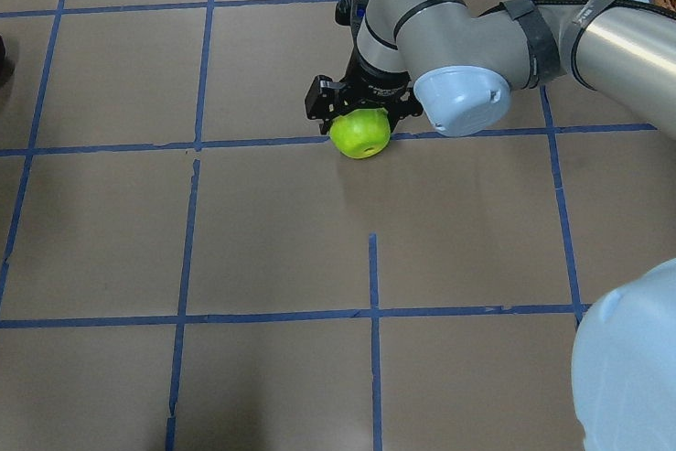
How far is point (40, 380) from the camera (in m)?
0.774
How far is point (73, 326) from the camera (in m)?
0.799
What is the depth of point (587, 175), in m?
0.845
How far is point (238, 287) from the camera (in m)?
0.806
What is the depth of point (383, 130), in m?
0.822
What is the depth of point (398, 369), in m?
0.756
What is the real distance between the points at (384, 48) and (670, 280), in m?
0.458
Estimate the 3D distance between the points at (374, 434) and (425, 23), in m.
0.464
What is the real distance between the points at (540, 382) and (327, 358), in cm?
25.1
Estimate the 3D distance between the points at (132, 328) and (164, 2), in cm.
49.6
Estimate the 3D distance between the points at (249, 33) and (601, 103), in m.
0.522
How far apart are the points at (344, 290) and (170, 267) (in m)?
0.228
